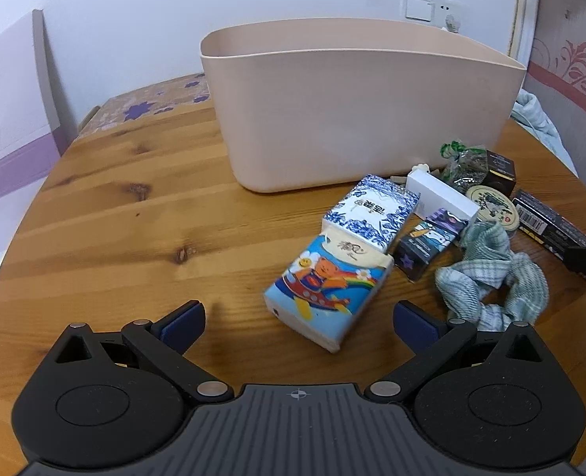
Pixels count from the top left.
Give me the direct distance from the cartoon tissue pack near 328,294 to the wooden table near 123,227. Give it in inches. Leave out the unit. 7.4
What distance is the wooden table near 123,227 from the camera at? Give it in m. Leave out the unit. 0.228
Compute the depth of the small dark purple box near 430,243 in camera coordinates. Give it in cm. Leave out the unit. 17.1
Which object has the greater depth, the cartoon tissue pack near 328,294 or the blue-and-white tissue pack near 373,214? blue-and-white tissue pack
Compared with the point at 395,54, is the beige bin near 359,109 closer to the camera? No
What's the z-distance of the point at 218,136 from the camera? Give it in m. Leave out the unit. 0.320
